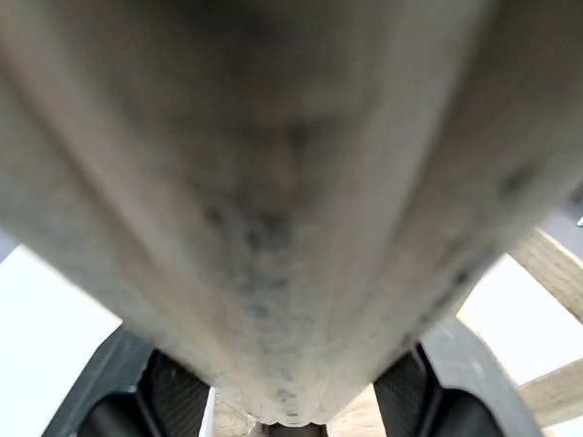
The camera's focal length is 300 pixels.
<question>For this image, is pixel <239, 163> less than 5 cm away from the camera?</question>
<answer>yes</answer>
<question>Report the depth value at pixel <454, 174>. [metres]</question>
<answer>That's 0.041 m.</answer>
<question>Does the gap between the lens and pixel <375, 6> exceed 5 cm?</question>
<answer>no</answer>
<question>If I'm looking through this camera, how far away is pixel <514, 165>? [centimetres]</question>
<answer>I'd say 4.0 cm.</answer>
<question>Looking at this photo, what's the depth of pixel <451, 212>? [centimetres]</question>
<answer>It's about 4.4 cm away.</answer>
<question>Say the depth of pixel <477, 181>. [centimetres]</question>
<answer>Close to 4.1 cm.</answer>
